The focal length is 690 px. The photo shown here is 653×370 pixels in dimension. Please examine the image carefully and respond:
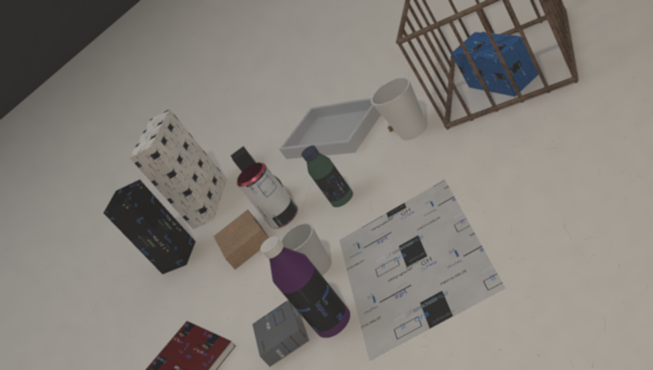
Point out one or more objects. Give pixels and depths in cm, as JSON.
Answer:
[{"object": "bottle", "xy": [327, 177], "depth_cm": 125.1}, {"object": "box", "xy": [240, 239], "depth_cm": 132.4}]

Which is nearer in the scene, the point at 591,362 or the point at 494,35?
the point at 591,362

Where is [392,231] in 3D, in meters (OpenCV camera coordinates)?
(0.109, 0.077, 1.143)

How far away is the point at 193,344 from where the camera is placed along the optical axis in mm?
1185

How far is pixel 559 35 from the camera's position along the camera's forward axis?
1.18 metres

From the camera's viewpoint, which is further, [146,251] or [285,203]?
[146,251]

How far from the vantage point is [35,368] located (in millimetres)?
1460

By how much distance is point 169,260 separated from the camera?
4.702ft

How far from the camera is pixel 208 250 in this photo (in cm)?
143.6

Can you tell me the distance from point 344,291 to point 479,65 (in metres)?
0.49

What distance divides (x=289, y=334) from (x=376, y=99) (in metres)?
0.51

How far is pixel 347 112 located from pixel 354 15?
574 millimetres

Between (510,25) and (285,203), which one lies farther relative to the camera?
(510,25)

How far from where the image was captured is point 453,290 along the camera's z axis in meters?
0.96

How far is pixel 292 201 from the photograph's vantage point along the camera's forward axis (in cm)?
134.6

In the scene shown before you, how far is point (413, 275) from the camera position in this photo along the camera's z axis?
1033 mm

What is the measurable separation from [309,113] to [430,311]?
75.3 centimetres

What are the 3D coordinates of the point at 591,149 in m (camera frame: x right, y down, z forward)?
(0.395, -0.053, 1.030)
